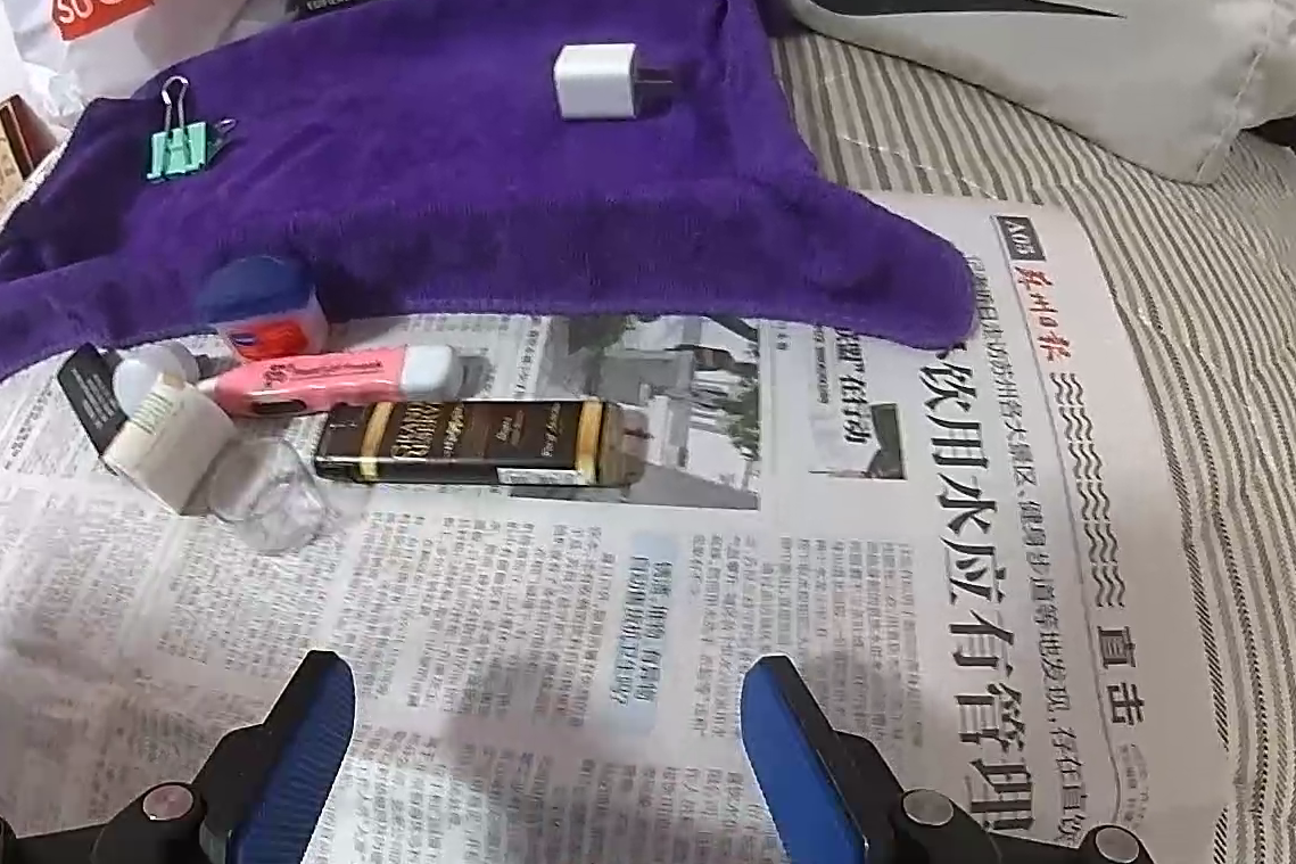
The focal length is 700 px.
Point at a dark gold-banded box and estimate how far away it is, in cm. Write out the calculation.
Location: (479, 439)
Edges: (316, 443), (633, 443)
Apparent size = 633 - 316 = 317 px
True size ≈ 8.3 cm
Distance = focal length · true size / apparent size = 700 · 8.3 / 317 = 18.3 cm
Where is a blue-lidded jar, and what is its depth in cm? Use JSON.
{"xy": [259, 303], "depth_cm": 18.7}
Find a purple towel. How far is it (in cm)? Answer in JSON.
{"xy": [445, 212], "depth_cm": 17.9}
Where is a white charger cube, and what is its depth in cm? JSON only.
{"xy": [601, 81], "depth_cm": 23.0}
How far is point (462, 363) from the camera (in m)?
0.198
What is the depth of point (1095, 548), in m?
0.130
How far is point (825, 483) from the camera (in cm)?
15.6
